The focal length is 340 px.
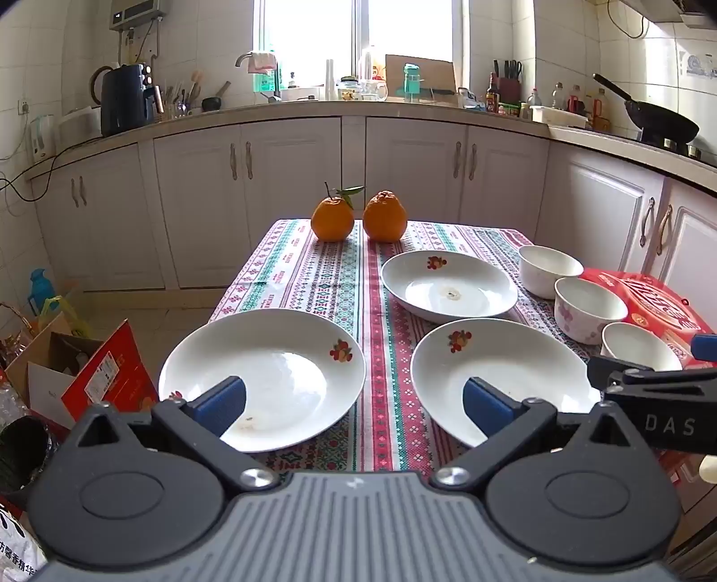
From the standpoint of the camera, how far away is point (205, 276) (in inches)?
52.77

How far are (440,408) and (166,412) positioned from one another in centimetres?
23.1

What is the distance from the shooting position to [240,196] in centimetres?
117.4

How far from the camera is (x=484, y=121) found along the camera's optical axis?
3.365ft

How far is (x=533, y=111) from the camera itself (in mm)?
1091

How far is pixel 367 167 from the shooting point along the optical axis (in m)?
1.145

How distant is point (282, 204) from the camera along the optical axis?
120.5 cm

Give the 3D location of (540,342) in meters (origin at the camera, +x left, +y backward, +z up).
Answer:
(-0.194, -0.311, -0.044)

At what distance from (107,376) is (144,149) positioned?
90.4 cm

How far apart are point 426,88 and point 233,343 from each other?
1520 millimetres

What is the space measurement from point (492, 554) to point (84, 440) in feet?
0.316

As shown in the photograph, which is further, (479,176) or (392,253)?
(479,176)

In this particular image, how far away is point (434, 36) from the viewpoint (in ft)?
4.305

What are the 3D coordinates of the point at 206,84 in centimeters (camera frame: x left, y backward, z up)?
(74.5, -129.4, 108.5)

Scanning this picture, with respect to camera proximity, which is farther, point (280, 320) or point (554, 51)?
point (554, 51)

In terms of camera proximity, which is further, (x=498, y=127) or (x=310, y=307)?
(x=498, y=127)

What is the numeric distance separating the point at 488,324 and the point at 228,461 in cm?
31.9

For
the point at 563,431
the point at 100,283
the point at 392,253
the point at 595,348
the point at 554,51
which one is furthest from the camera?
the point at 100,283

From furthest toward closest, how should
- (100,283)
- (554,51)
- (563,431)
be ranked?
(100,283) → (554,51) → (563,431)

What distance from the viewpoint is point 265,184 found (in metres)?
1.159

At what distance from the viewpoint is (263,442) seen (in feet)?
0.770

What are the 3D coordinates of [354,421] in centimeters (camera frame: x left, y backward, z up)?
(0.1, -26.2, -9.9)

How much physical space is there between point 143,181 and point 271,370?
1.241 m
